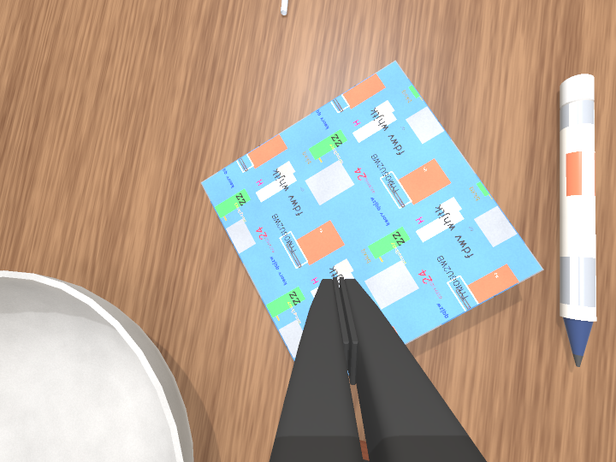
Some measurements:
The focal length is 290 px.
How much distance separates the camera from the box seen at 369,213?
=> Approx. 14.1 centimeters
Which one is closer up, the bowl seen at 82,380 or the marker seen at 577,211?
=> The marker
If I'm looking through this camera, how far away is the spot at pixel 539,435?
=> Approx. 14.4 centimeters
How far from the box seen at 369,213 is the spot at pixel 539,435?
=> Approx. 13.8 centimeters
From where the camera sits, does the spot at pixel 80,267 lie nearer than the spot at pixel 540,217? (Y/N)
=> N
Given the spot at pixel 148,97 and the spot at pixel 579,84, return the one closer to the camera.
=> The spot at pixel 579,84
